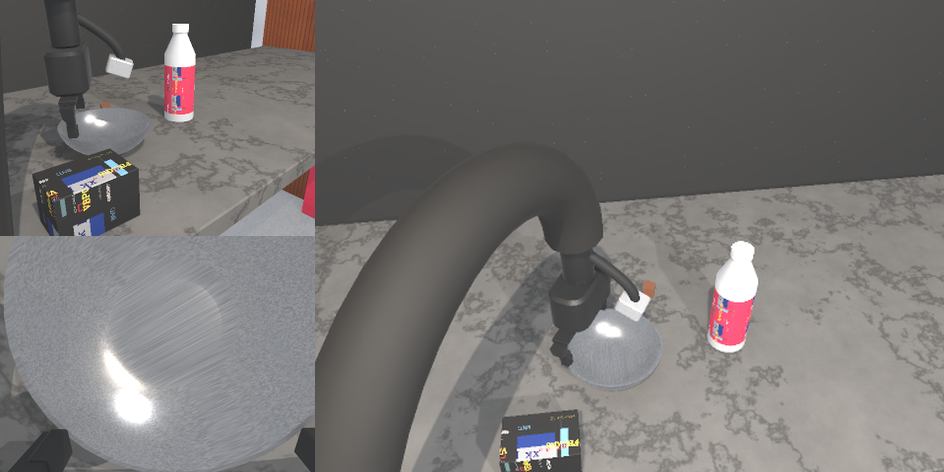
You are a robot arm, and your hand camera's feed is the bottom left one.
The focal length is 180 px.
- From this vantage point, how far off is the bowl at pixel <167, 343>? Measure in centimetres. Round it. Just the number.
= 12
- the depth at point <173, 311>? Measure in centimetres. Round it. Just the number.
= 11
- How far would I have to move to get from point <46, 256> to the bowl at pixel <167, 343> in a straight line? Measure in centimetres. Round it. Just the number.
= 7
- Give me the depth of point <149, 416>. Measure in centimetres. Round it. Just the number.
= 12
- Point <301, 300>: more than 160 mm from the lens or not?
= nope
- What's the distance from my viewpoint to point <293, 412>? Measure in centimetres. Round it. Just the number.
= 9
